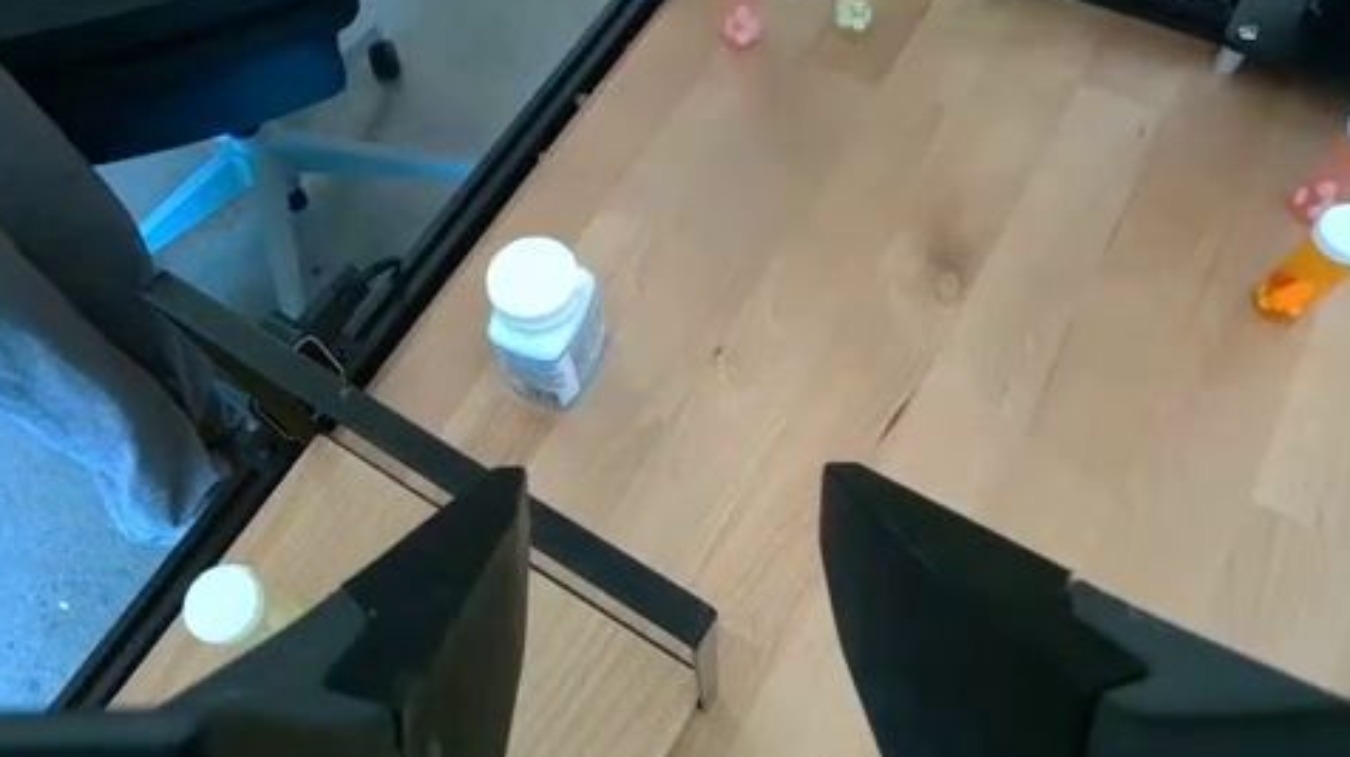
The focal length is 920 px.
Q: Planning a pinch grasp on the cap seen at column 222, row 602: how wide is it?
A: Around 2.6cm across.
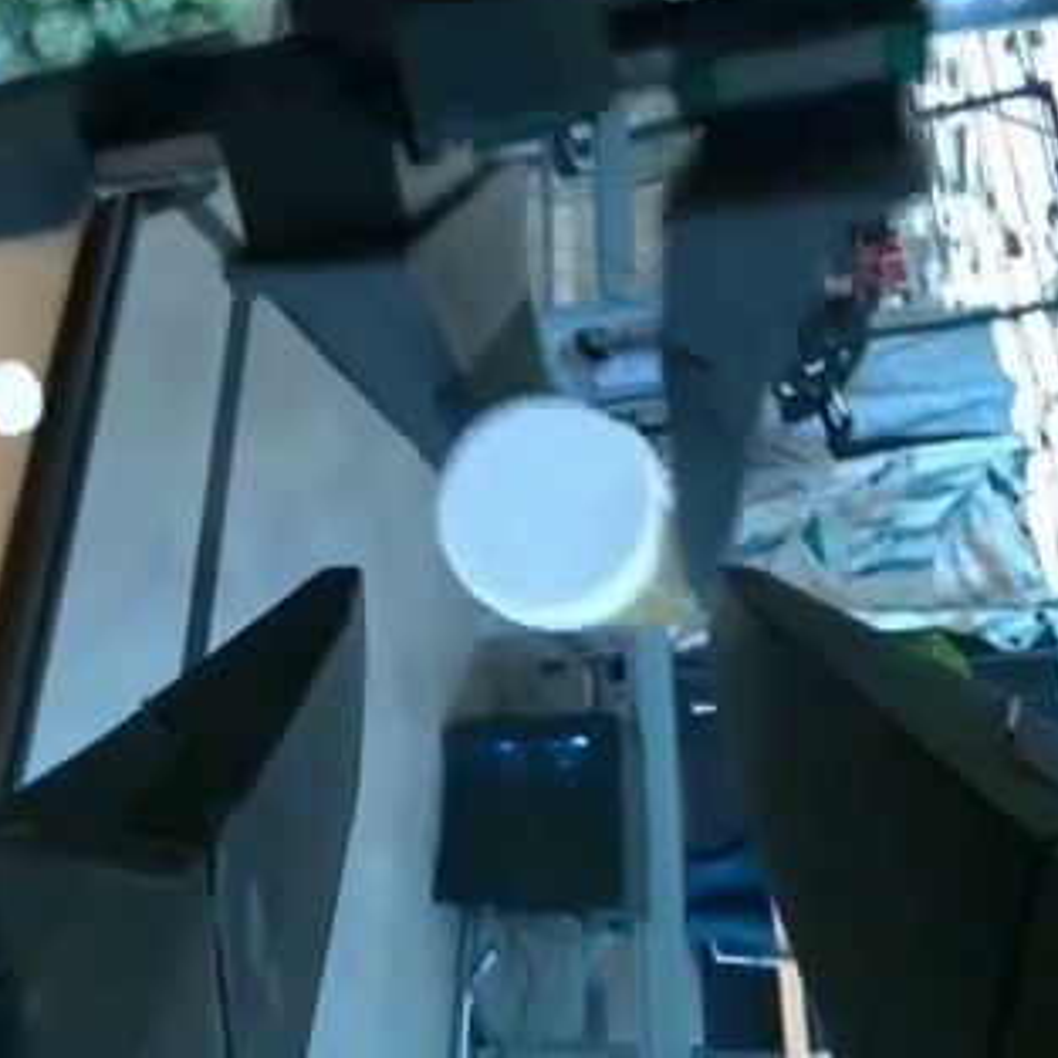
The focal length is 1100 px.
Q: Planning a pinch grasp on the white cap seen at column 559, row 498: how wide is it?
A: Around 2.9cm across.
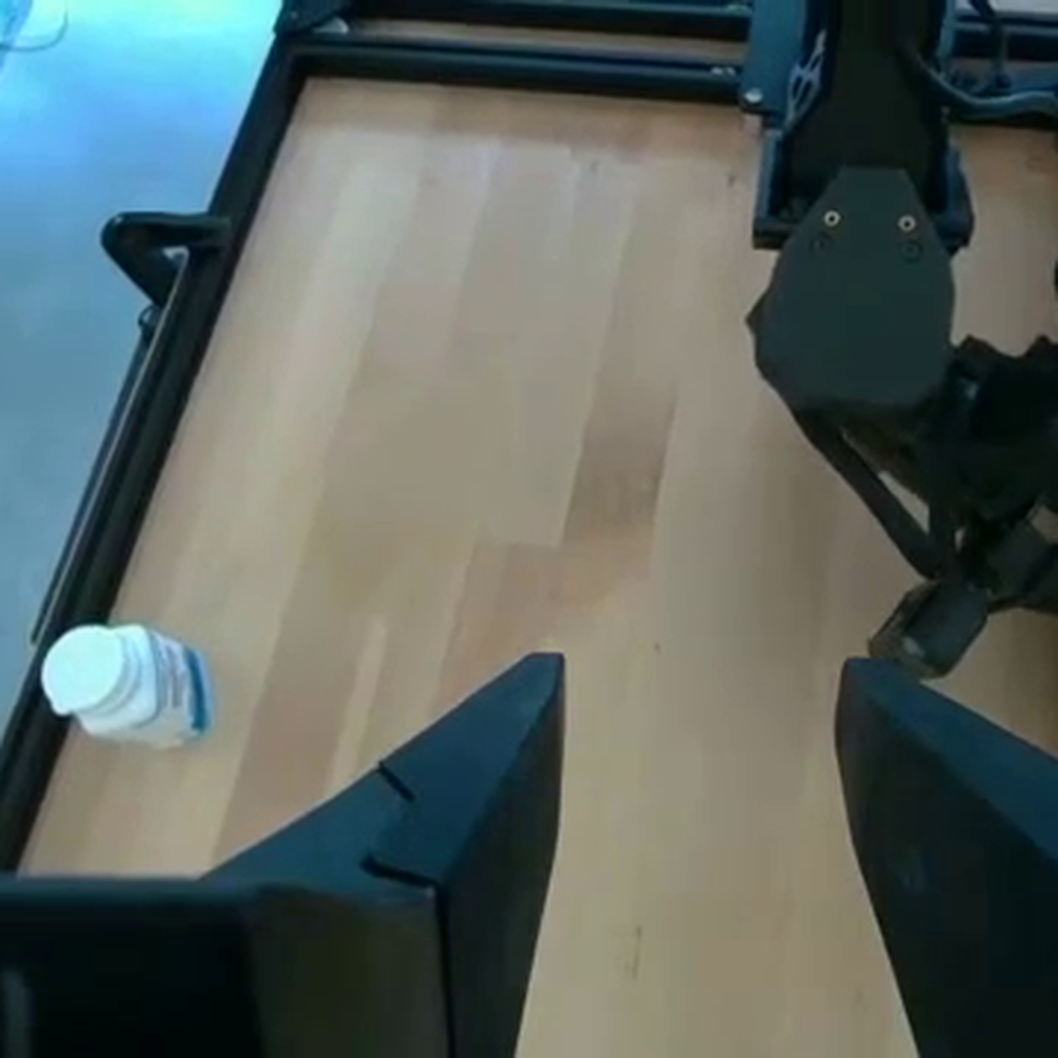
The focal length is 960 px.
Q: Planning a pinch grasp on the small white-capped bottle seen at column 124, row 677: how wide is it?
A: Around 5.3cm across.
